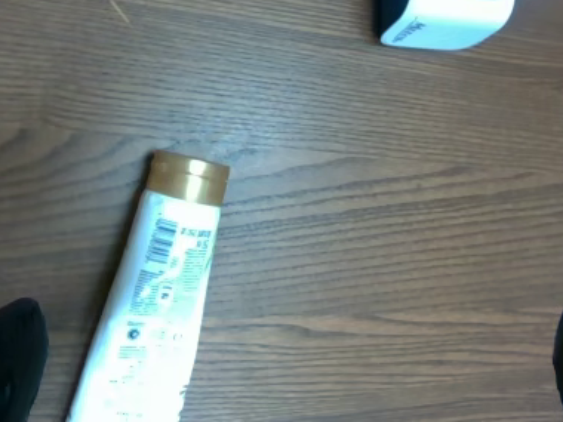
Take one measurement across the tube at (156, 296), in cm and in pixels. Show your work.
Real size ≈ 5.6 cm
Edge pixels: (113, 282), (202, 311)
Apparent size = √((202 − 113)² + (311 − 282)²) = 94 px
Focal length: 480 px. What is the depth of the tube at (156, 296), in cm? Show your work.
Distance from the camera = focal length × real size ÷ apparent size = 480 × 5.6 ÷ 94 = 28.6 cm
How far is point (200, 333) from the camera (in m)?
0.328
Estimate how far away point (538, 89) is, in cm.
44.1
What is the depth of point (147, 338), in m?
0.285
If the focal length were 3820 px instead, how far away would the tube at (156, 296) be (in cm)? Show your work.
Distance from the camera = focal length × real size ÷ apparent size = 3820 × 5.6 ÷ 94 = 227.6 cm
